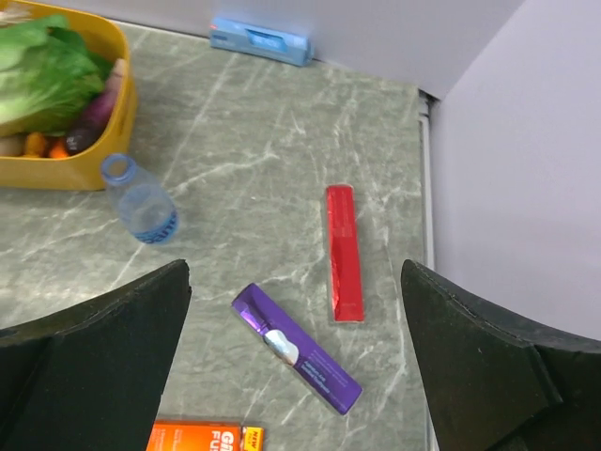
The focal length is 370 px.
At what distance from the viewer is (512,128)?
473mm

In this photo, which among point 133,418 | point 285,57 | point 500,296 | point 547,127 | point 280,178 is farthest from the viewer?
point 285,57

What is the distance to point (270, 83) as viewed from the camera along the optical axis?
0.62m

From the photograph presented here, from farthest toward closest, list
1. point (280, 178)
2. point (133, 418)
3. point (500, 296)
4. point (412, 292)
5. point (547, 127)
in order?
point (280, 178)
point (500, 296)
point (547, 127)
point (412, 292)
point (133, 418)

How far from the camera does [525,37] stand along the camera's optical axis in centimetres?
47.3

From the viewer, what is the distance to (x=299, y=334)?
0.44 m

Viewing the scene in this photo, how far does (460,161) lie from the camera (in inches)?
23.14

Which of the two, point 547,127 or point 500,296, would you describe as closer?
point 547,127

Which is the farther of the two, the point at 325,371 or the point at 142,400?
the point at 325,371

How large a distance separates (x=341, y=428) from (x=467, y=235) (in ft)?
1.04

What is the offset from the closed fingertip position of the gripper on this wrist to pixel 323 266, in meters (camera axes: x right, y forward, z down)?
(0.028, 0.380, 0.043)

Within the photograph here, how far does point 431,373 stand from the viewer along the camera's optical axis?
112 mm

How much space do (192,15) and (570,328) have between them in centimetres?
67.0

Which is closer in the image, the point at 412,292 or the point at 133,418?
the point at 133,418

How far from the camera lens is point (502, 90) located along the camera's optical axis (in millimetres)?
504

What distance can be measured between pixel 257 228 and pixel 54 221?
0.872 feet

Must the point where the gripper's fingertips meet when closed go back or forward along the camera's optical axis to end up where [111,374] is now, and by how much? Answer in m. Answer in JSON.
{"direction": "back", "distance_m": 0.058}

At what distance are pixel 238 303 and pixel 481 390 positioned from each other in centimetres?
38.6

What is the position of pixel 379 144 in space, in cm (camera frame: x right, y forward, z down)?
(12.1, 61.8, -13.2)

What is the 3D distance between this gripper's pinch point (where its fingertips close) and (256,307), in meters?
0.31

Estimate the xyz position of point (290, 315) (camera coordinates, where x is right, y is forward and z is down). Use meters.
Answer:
(-0.023, 0.497, 0.123)

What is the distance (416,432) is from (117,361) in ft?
1.61

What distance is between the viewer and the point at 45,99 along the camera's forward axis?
1.317 feet

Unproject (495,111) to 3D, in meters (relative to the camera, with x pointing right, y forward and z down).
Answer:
(0.264, 0.514, -0.157)

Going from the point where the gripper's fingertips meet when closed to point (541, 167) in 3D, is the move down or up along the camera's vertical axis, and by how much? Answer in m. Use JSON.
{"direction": "up", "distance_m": 0.081}

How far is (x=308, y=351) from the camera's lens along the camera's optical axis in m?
0.44

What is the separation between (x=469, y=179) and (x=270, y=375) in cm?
40.0
